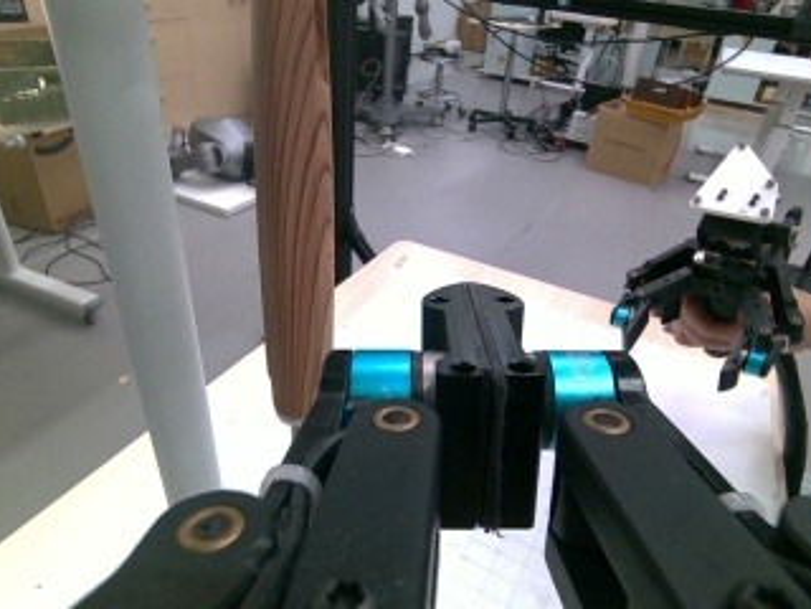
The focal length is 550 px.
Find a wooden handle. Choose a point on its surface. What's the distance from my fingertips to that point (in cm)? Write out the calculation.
Where the fingertips would meet: at (460, 340), depth: about 11.4 cm
Wooden handle: at (292, 85), depth: about 10.8 cm
Forward = object depth - fingertip depth = 10.8 - 11.4 = -0.6 cm
Right of the fingertips: about -3.3 cm
Down from the fingertips: about -5.0 cm
Straight-line distance = sqrt(forward^2 + right^2 + down^2) = sqrt((-0.6)^2 + (-3.3)^2 + (-5.0)^2) = 6.0 cm
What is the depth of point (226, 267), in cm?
202.4
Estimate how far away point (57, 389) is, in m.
1.44
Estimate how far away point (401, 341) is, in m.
0.69
